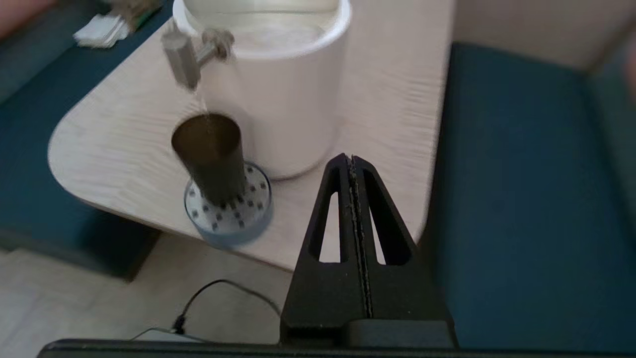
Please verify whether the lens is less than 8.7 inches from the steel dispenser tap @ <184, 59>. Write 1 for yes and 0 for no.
0
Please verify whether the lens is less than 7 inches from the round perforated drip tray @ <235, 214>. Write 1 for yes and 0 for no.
0
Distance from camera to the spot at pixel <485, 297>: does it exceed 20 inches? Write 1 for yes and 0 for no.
1
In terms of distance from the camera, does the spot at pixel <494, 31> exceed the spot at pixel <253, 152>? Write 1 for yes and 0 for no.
1
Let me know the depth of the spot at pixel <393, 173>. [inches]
21.2
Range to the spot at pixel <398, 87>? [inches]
25.9
